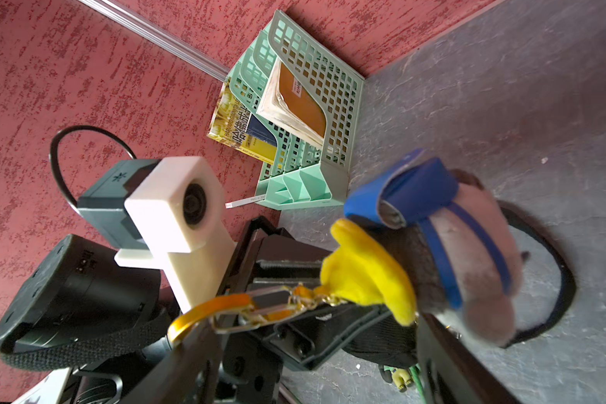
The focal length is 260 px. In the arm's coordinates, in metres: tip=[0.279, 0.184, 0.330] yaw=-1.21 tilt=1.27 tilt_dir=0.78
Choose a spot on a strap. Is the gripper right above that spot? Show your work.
Strap: pixel (59, 356)
Going straight down, the gripper lands at: (571, 359)
Offset right in the image ≈ -0.143 m
Offset up in the image ≈ -0.007 m
Image right, in the arm's axes = (cos(yaw), sin(yaw)) = (cos(-1.21), sin(-1.21)) = (0.353, -0.936)
Image up, in the arm's axes = (-sin(yaw), cos(yaw)) = (0.936, 0.353)
Move = offset right × image right + offset up × image up = -0.143 × (0.353, -0.936) + (-0.007) × (0.936, 0.353) = (-0.057, 0.131) m
New position = tip + move = (0.279, 0.184) + (-0.057, 0.131) = (0.222, 0.315) m
Length of the move = √((-0.057)² + 0.131²) = 0.143 m
Lined up (within 0.02 m)? 0.143 ≥ 0.02, so no
